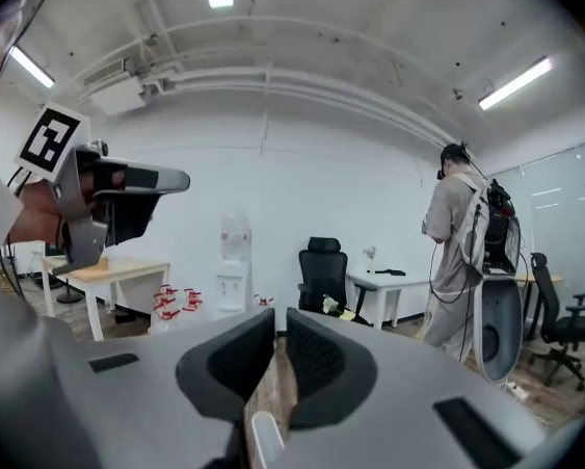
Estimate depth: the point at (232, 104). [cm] Its depth is about 165.6 centimeters.
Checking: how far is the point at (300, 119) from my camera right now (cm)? About 180.2 centimeters from the camera.
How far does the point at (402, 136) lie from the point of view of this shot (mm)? Approximately 2133 millimeters.
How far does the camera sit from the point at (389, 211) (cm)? Roughly 190.9 centimeters from the viewpoint.
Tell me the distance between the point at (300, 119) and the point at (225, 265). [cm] 199.5 centimeters or so.
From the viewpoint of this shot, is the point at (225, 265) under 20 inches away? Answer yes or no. No.
